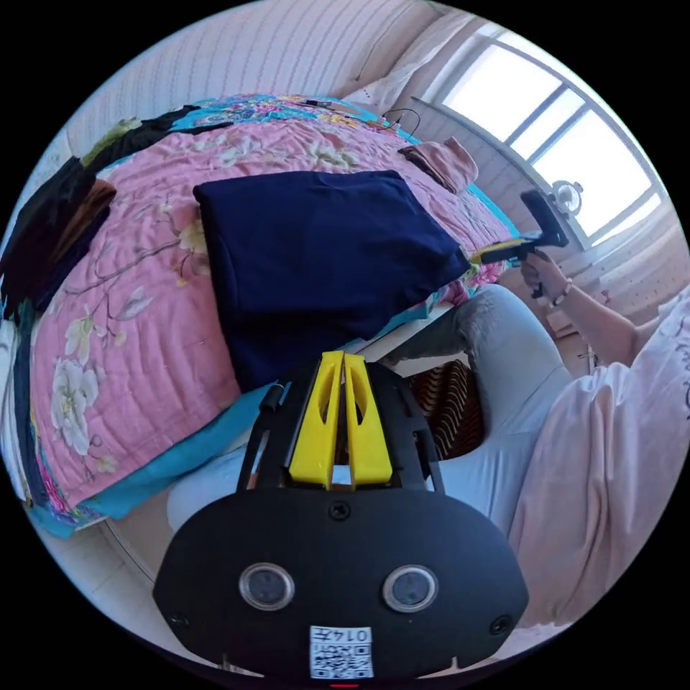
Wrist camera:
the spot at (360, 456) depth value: 6.6 centimeters
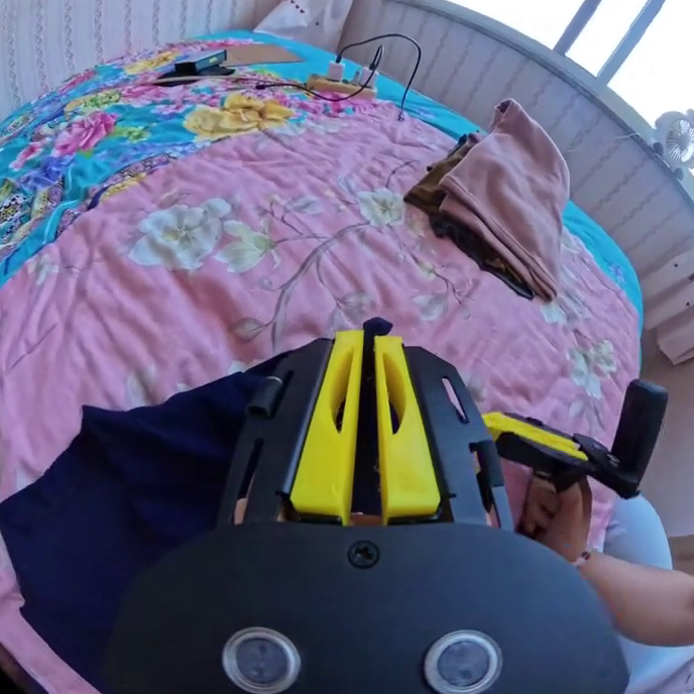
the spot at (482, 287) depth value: 37.2 centimeters
